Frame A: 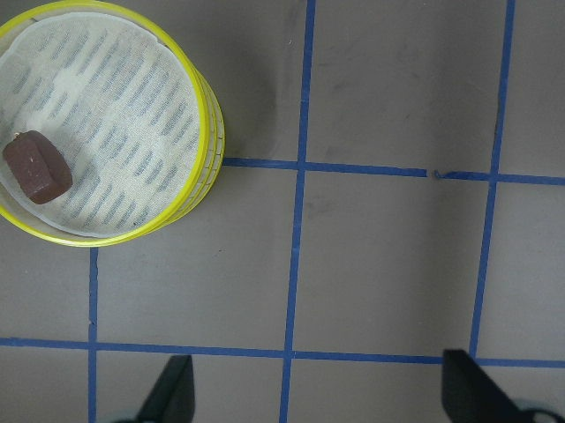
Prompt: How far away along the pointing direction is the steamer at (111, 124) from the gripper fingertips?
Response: About 9.8 inches.

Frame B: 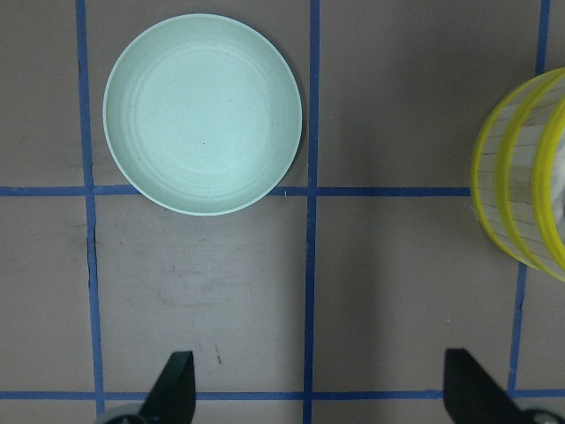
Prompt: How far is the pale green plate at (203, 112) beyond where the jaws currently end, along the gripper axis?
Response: About 11.4 inches.

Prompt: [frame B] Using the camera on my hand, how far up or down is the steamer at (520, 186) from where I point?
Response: Up 2.3 inches.

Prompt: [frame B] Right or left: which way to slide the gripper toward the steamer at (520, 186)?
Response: Right.

